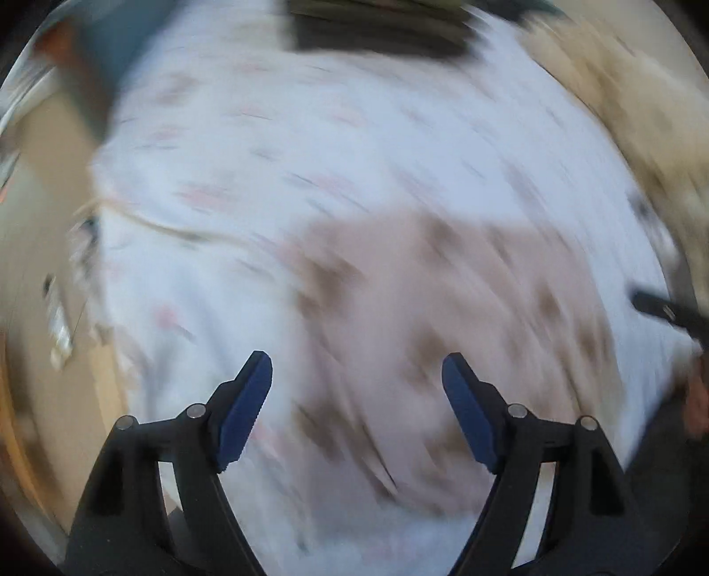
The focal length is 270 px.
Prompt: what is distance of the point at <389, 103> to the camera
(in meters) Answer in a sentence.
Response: It's roughly 0.268 m from the lens.

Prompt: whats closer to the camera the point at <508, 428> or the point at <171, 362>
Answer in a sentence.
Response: The point at <508, 428> sits closer.

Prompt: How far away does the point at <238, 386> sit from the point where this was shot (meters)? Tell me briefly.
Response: Depth: 0.086 m.

